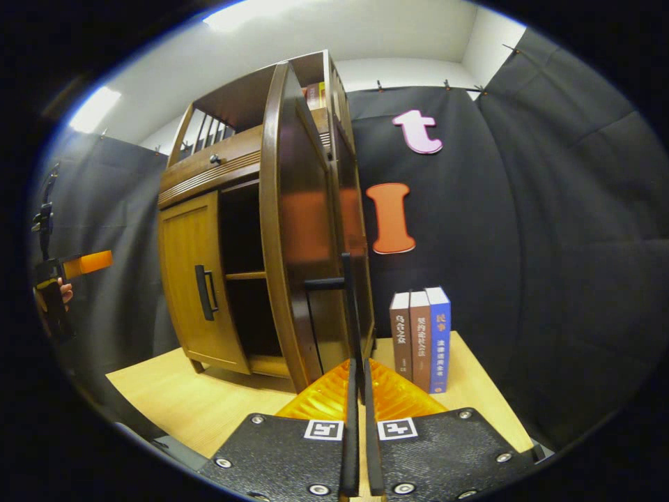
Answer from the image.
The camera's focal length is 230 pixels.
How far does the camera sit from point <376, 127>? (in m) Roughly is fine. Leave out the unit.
0.83
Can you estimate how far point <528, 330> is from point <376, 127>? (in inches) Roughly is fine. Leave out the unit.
46
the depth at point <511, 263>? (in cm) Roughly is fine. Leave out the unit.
67
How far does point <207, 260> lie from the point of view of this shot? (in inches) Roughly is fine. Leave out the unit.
19
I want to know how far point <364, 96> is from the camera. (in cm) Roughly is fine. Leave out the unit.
84
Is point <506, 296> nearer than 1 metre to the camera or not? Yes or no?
yes
